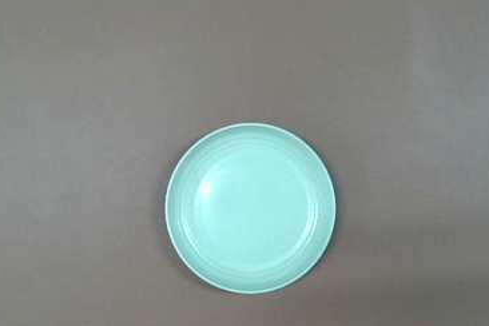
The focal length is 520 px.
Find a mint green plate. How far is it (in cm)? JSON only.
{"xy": [251, 198], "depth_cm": 62.6}
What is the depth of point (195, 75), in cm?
62.2
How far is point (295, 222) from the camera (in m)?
0.628
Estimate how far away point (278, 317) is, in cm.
64.3
